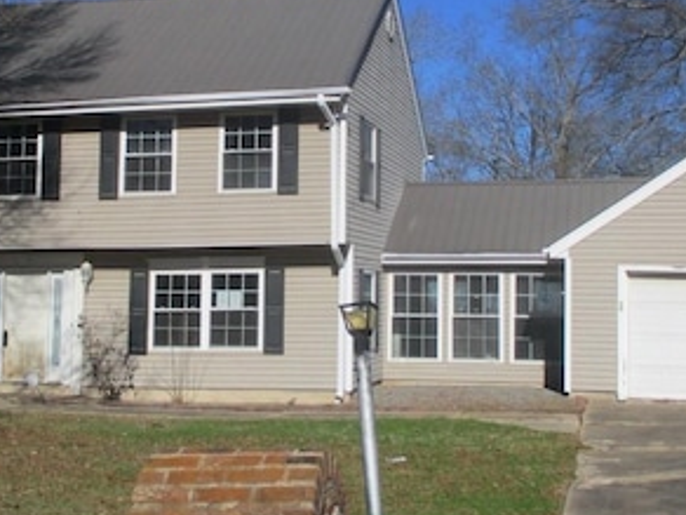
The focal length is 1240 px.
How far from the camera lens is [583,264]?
20116mm

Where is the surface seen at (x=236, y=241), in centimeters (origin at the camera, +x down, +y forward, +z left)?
(-27, 1985, 172)

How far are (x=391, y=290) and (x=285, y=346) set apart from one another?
3.90m

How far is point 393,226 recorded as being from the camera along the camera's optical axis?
24031mm

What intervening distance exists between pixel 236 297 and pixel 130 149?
306 centimetres

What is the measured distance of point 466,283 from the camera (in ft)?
76.1

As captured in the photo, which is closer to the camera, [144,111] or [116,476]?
[116,476]

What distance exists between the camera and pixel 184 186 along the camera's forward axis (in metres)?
20.2

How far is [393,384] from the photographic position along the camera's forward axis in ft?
74.6

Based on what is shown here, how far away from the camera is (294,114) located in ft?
65.3

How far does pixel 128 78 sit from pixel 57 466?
9458 millimetres

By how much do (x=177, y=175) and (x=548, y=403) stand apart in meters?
6.97

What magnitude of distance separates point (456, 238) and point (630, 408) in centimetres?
561

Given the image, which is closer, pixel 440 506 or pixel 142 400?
pixel 440 506

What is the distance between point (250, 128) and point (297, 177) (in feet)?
3.89

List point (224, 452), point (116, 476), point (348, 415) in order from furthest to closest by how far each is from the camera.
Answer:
1. point (348, 415)
2. point (116, 476)
3. point (224, 452)

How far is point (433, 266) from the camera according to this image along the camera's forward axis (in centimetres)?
2325

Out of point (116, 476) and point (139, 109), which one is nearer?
point (116, 476)

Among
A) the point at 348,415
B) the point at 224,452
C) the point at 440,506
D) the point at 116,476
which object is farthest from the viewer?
the point at 348,415

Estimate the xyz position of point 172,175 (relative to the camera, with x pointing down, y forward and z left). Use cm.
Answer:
(-136, 2034, 282)

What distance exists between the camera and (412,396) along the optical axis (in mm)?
20764

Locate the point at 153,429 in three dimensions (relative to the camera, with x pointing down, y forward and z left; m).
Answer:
(2.28, 16.63, 2.53)

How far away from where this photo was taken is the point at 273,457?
12.7 feet
